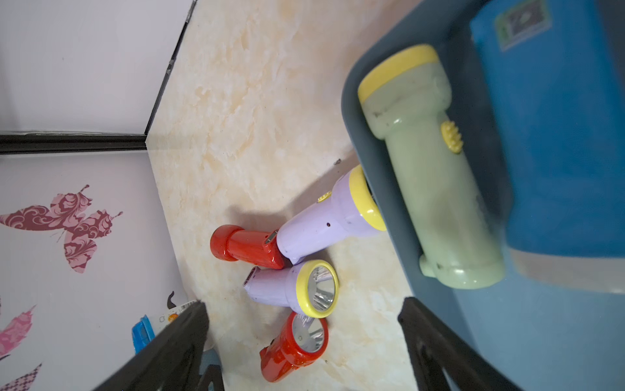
The separation between the fingertips and the pale green flashlight @ x=429, y=182 measures 3.5 inches.
The gap between the jaw tips and the blue flashlight @ x=548, y=136 is about 4.7 inches.
